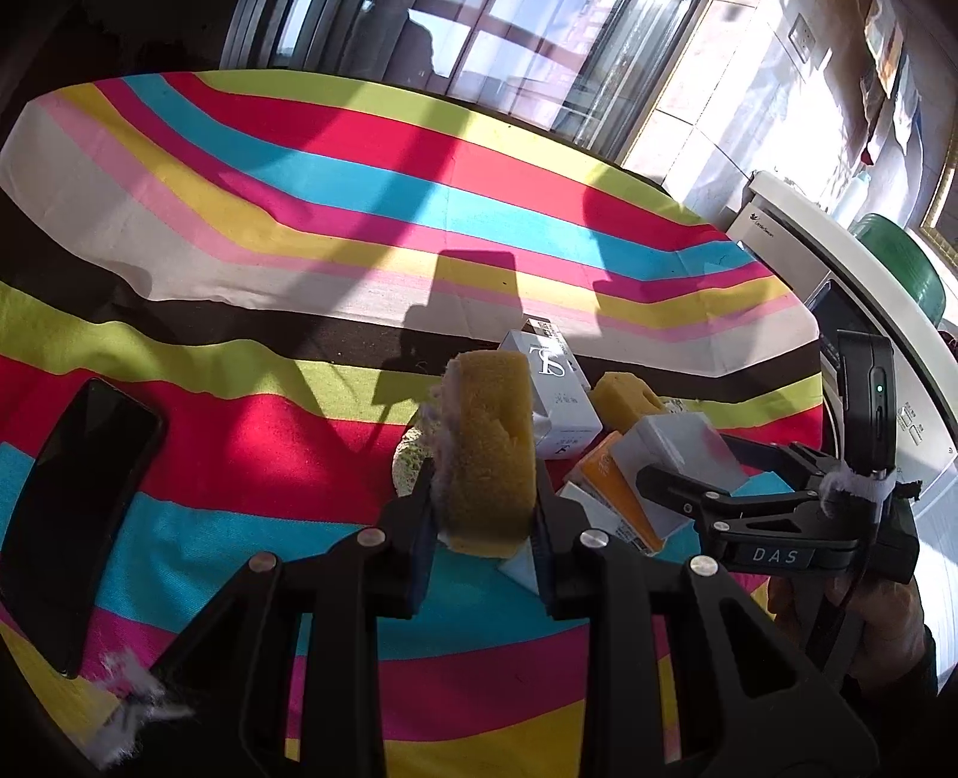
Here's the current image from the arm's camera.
If this photo were cut into a left photo and a right photo, which one, left or right, would the striped cloth @ column 274, row 255 mostly be missing from?
1) right
2) left
Answer:
1
As a diptych made by cutting this image in two, which panel shows the part of the striped cloth @ column 274, row 255, left or right?
1) left
2) right
Answer:
1
